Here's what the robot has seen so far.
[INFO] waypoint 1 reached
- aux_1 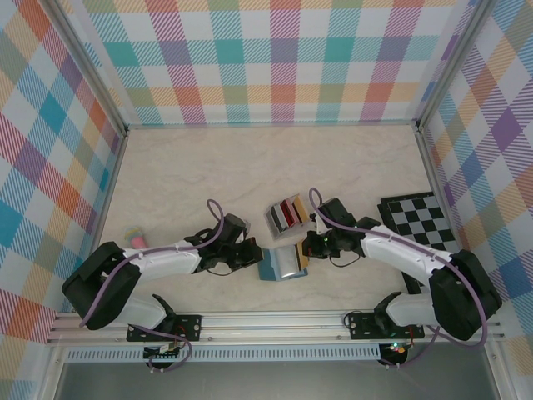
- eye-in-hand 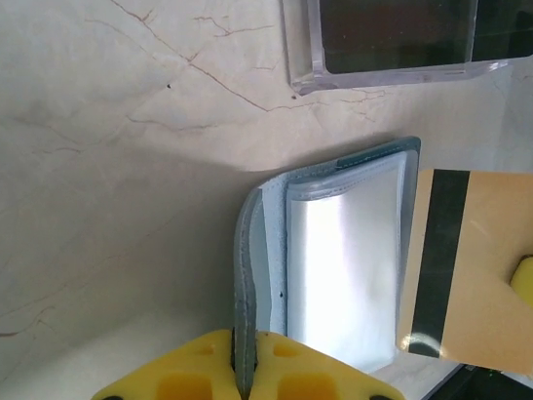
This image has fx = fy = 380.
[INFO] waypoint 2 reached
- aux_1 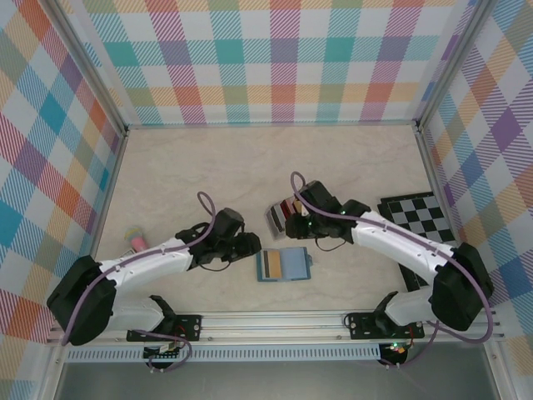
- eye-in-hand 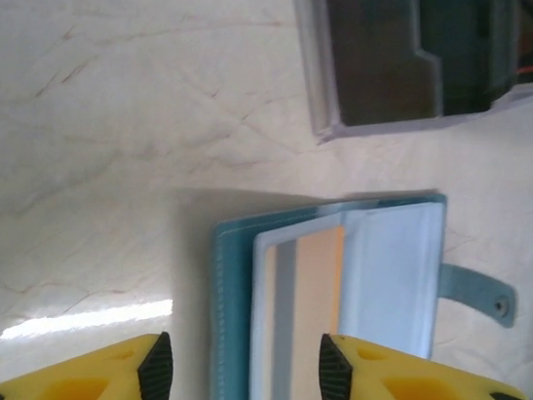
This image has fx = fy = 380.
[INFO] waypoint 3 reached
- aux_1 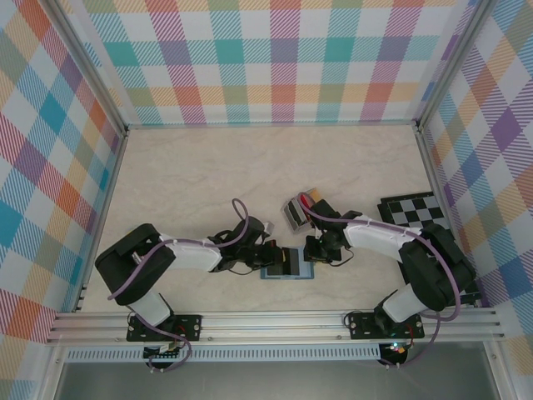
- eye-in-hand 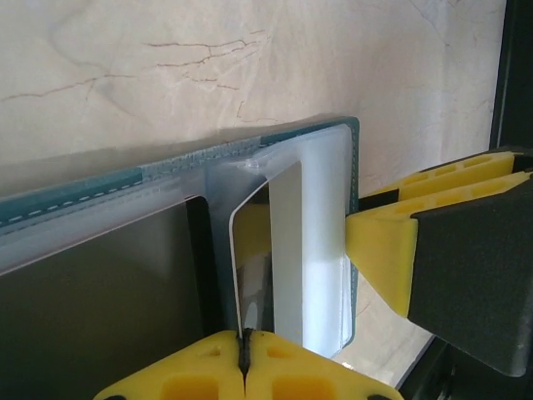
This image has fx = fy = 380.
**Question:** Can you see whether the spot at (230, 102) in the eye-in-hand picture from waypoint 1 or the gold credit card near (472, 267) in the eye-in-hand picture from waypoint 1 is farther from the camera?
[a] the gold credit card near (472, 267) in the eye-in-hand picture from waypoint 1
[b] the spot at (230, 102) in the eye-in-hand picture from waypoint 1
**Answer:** [a]

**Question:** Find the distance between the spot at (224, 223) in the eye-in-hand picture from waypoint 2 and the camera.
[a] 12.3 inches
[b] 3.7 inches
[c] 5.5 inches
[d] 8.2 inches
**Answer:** [c]

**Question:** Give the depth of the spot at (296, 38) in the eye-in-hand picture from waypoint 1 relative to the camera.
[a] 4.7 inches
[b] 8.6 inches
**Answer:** [a]

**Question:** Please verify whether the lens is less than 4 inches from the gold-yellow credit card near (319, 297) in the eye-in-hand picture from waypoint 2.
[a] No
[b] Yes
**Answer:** [a]

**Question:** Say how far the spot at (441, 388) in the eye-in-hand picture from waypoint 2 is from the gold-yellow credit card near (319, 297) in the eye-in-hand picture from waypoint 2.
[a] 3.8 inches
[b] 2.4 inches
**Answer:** [a]

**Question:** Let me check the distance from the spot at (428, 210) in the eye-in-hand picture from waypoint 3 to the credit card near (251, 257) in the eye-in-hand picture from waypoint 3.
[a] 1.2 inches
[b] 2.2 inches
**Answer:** [b]

